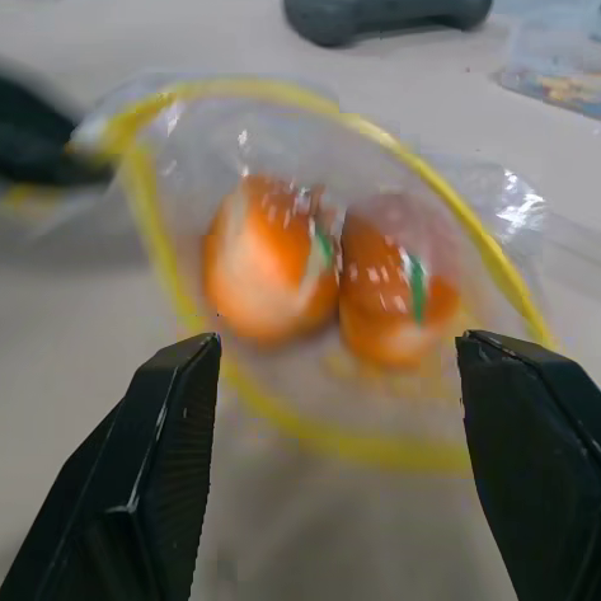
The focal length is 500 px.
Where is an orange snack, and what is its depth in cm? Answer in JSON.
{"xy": [271, 263], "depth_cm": 15.2}
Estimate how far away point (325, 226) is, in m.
0.165
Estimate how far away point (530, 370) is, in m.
0.074
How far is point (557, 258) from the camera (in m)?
0.219
